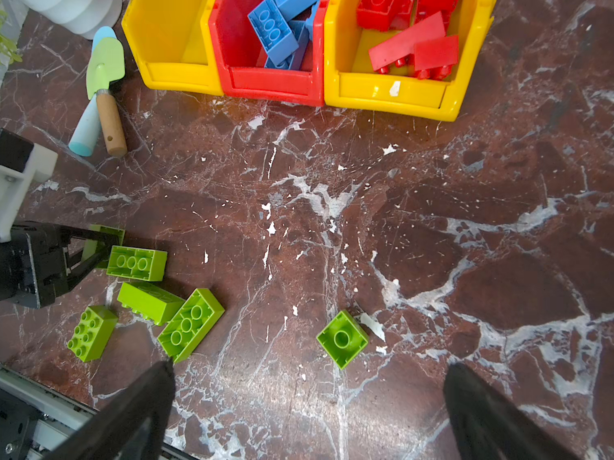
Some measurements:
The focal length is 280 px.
To move the small green brick at (x=140, y=264) onto the spot of the small green lego at (x=344, y=340) by the shortest path, which way does it go in the image, right or left?
Answer: right
If the small green lego at (x=344, y=340) should be pushed toward the long lime green brick at (x=183, y=333), do the fingers go on its left or right side in the camera image?
Answer: right
With pixel x increasing to the right, is the image centre's x minus the long lime green brick at (x=183, y=333)'s x-coordinate positive or negative?
Answer: positive
